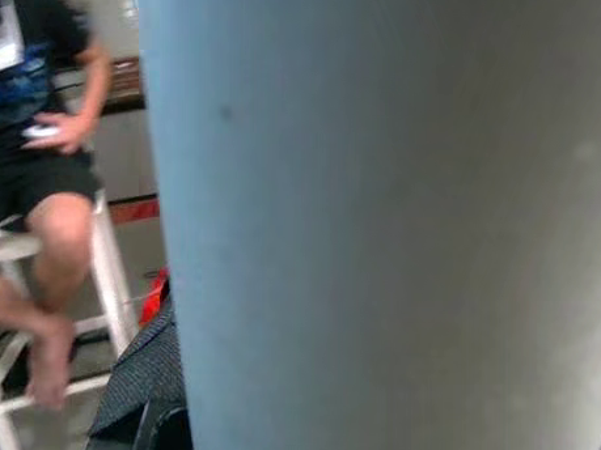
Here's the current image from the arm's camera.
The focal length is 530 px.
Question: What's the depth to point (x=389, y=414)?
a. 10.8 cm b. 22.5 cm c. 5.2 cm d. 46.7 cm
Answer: c. 5.2 cm

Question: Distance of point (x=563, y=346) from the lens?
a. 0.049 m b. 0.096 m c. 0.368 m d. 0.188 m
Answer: a. 0.049 m

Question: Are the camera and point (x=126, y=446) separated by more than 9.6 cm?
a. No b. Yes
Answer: a. No

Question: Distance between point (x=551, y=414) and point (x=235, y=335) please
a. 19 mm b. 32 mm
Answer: b. 32 mm

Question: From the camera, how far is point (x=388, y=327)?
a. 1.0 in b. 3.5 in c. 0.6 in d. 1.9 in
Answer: d. 1.9 in

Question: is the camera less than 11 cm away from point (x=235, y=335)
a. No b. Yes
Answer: b. Yes

